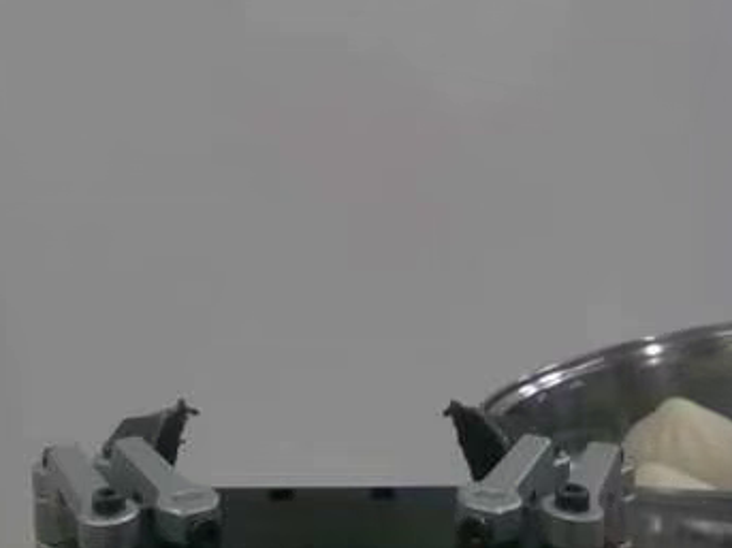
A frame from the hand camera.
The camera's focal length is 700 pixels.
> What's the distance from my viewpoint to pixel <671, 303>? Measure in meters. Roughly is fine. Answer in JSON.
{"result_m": 0.73}
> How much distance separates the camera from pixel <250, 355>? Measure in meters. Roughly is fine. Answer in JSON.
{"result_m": 0.68}
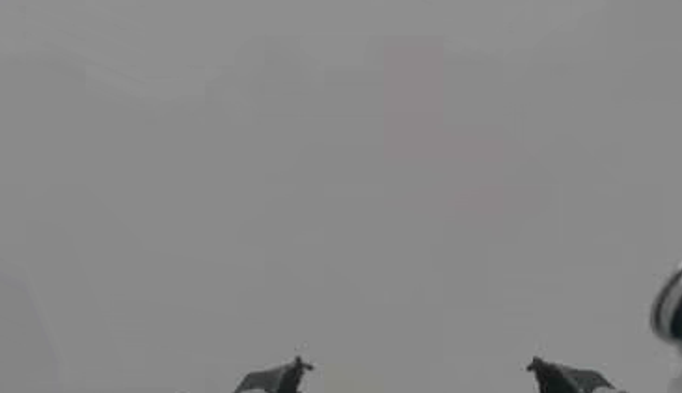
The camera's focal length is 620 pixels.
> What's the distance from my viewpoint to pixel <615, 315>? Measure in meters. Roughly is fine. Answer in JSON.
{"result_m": 0.62}
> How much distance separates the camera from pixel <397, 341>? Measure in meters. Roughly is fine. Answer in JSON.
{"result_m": 0.65}
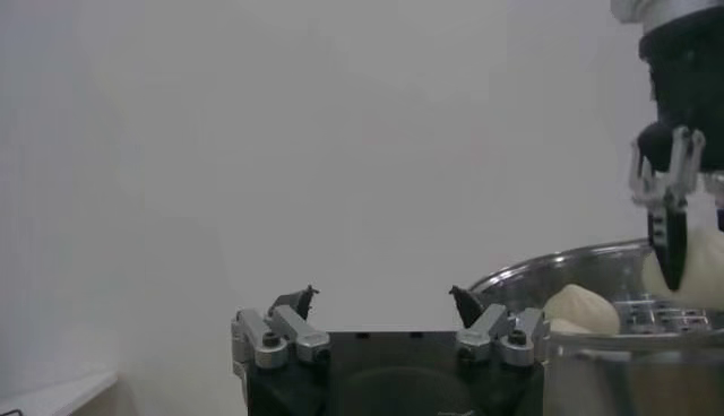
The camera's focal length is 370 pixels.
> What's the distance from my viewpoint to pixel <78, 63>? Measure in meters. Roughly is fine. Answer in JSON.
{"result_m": 0.65}
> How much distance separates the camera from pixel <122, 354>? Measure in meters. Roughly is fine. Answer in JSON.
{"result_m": 0.68}
